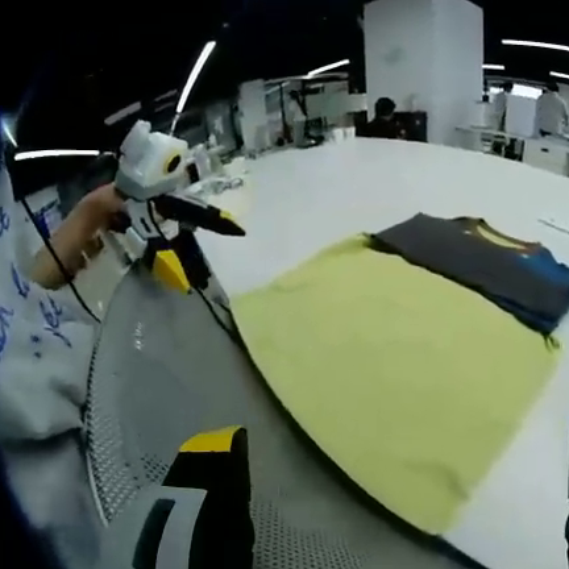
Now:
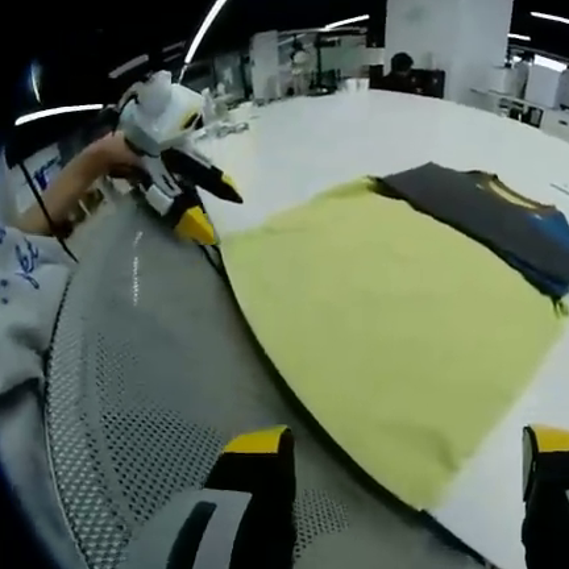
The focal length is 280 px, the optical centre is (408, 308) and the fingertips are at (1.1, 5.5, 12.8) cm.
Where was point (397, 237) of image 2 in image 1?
[393, 290]
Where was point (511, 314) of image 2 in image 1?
[505, 353]
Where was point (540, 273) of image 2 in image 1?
[530, 311]
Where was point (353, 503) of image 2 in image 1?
[370, 538]
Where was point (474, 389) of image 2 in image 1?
[477, 425]
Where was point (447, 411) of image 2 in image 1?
[453, 446]
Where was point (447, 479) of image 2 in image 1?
[458, 506]
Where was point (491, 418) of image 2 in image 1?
[495, 449]
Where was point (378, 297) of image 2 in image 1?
[382, 348]
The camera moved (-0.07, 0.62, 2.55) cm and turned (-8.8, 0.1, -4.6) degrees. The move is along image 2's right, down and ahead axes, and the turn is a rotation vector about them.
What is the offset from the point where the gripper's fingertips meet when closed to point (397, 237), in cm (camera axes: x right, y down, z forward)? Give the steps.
Match in image 1: (393, 290)
Lens distortion: small
Without the rotation = (393, 290) rotated by (8.8, -0.1, 4.6) degrees = (395, 245)
Parallax in y = 245 - 237 = 8 px, too small to triangulate
Depth: about 32.1 cm
Right of the camera: about -1.3 cm
Down from the camera: about -8.4 cm
Offset = (right, down, depth) - fingertips = (-1.3, -8.4, 32.1) - (1.1, 5.5, 12.8) = (-2.4, -13.9, 19.3) cm
Between the fingers? no
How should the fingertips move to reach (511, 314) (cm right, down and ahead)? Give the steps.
Match in image 1: (505, 353)
Lens distortion: small
Without the rotation = (505, 353) rotated by (8.8, -0.1, 4.6) degrees = (501, 317)
Parallax in x = 501 - 511 = -10 px
Pixels from centre = 501 - 408 = 93 px
Depth = (focal length * move right - pixels from centre * move ahead) / parallax = (280 * (-0.07) - 93 * 2.55) / (-10) = (-19.6 - 237.15) / (-10) = -256.75 / (-10) = 25.7 cm
Right of the camera: about 10.0 cm
Down from the camera: about 0.5 cm
Offset = (right, down, depth) - fingertips = (10.0, 0.5, 25.7) - (1.1, 5.5, 12.8) = (8.9, -5.0, 12.9) cm
Between the fingers? no
